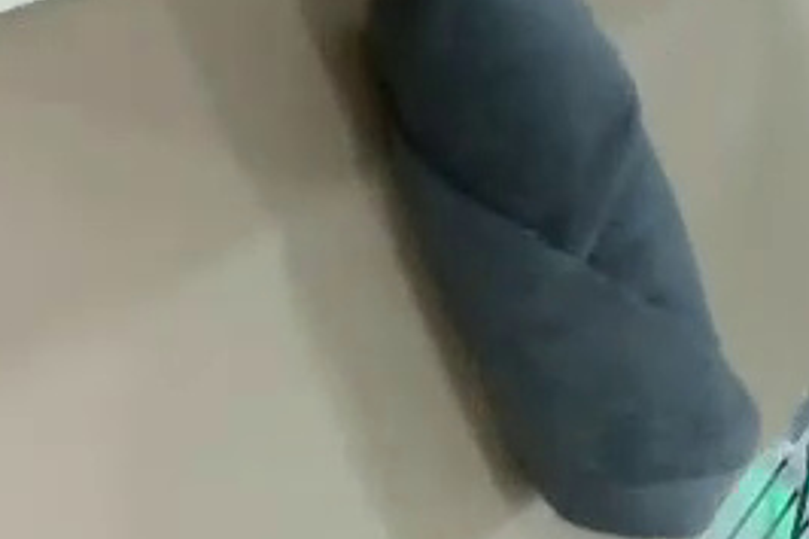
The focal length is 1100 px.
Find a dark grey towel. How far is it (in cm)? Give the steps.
Position in the image: (536, 190)
Edge pixels: (439, 287), (673, 199)
Size in pixels = √((673 - 439)² + (287 - 199)²) = 250 px
True size ≈ 8.8 cm
Distance from the camera = focal length × true size / size in pixels = 1100 × 8.8 / 250 = 38.7 cm
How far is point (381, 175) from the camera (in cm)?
40.2
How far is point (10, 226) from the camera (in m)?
0.296
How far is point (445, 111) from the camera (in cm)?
36.6
